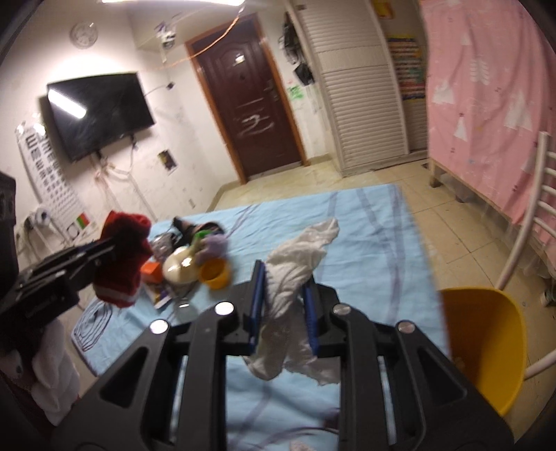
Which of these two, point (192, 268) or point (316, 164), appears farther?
point (316, 164)

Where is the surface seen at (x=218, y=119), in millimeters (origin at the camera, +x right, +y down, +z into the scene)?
(-760, -1192, 2286)

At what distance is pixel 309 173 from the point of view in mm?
2384

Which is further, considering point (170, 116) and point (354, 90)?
point (170, 116)

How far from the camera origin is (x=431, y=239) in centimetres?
106.3

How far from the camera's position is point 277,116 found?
232.3 cm

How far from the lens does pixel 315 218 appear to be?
308 mm

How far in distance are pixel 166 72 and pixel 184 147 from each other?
3.351ft

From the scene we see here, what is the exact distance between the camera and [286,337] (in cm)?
9.2

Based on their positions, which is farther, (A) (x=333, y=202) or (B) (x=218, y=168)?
(B) (x=218, y=168)

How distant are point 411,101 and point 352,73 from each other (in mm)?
691

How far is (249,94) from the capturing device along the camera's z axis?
218.1 centimetres

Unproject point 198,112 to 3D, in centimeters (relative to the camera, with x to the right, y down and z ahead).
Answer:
(-100.7, -129.4, 222.9)

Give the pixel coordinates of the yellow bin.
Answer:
[486, 347]

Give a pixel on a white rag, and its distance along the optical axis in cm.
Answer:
(295, 270), 10.3 cm

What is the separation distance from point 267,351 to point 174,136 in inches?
90.51

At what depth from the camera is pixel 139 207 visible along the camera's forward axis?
1.27m

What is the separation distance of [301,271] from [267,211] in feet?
0.90

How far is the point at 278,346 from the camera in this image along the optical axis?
0.09m

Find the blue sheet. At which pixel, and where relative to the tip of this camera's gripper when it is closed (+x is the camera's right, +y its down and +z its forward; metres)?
(365, 222), offset (0.108, -0.032, 0.137)
